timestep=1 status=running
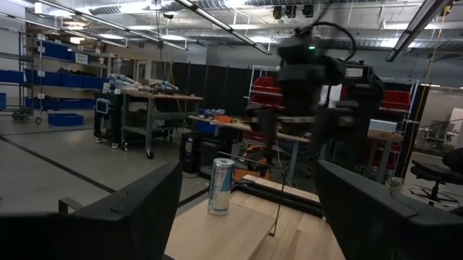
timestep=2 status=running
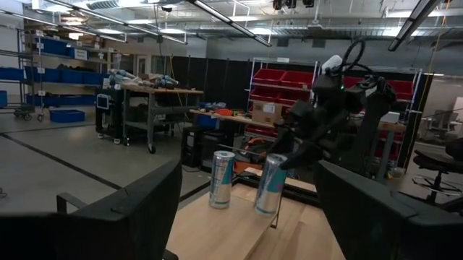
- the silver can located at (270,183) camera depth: 51.7 cm
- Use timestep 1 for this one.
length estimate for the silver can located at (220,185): 14.4 cm
